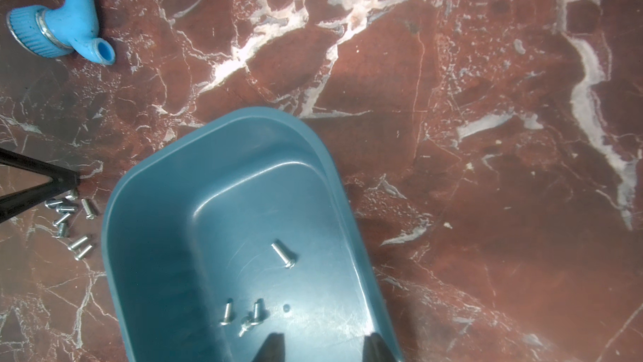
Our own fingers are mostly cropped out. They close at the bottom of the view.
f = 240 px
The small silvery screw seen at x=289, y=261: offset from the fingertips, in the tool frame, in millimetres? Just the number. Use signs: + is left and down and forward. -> 28, 32, 90
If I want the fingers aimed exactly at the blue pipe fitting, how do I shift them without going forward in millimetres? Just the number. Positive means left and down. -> 254, -126
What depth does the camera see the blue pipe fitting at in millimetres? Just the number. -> 222
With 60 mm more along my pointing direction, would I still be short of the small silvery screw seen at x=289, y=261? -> Yes
